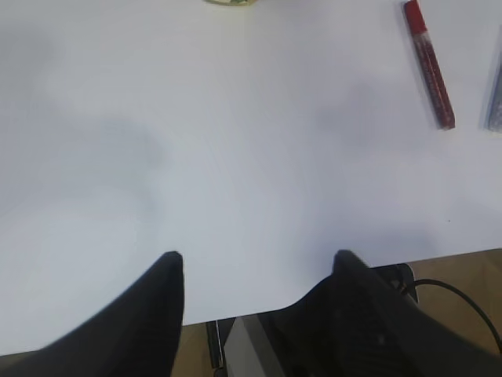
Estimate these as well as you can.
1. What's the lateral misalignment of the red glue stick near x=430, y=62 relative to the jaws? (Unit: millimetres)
170 millimetres to the right
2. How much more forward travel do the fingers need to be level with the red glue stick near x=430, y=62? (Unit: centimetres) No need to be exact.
Around 29 centimetres
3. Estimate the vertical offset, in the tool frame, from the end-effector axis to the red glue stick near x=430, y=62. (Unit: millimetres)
40 millimetres up
